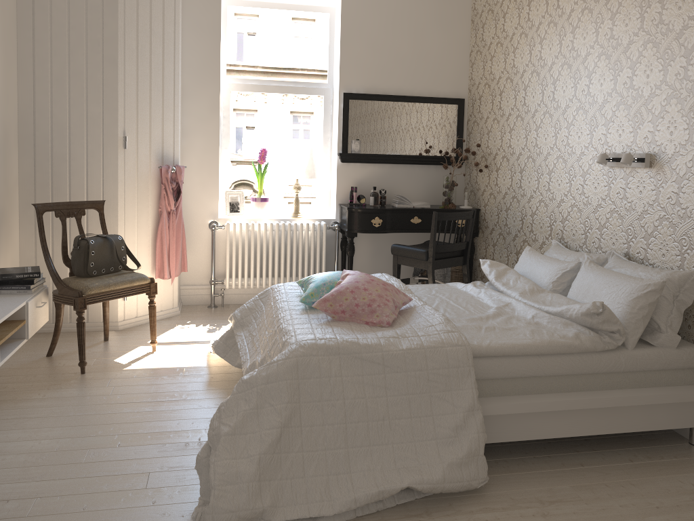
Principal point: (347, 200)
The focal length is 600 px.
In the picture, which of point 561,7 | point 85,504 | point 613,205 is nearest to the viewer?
point 85,504

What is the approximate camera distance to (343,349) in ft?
7.37

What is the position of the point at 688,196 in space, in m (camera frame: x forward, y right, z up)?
(2.69, 1.54, 0.02)

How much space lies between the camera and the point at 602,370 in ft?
8.14

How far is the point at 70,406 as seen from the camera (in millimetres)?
2827

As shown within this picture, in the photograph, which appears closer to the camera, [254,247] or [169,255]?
[169,255]

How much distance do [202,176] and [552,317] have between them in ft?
9.84

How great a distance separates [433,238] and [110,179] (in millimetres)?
2195

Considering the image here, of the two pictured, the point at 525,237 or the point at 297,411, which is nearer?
the point at 297,411

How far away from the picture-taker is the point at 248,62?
16.4 feet

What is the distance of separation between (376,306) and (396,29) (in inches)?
121

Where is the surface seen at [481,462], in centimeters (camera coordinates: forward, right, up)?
(216, 49, -95)

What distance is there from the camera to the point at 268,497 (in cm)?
193

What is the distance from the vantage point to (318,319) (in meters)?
2.60

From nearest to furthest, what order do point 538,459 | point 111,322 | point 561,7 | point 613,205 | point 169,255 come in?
point 538,459 < point 613,205 < point 561,7 < point 111,322 < point 169,255

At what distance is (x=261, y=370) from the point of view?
7.15 ft

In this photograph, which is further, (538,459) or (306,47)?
(306,47)

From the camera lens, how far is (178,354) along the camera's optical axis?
359cm

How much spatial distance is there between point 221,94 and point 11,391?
2768 millimetres

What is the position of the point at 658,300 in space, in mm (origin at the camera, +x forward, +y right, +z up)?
(2627, 1368, -439)

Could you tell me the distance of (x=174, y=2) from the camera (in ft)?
14.1

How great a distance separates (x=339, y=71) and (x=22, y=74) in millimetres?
2293

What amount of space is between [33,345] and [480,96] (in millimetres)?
3682
